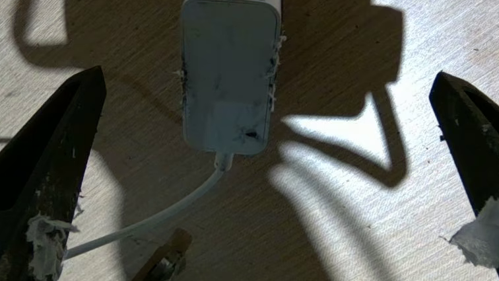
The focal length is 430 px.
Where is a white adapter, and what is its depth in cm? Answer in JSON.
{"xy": [230, 16], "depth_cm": 11.3}
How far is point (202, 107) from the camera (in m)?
0.126
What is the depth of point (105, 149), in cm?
20.8
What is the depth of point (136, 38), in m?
0.192
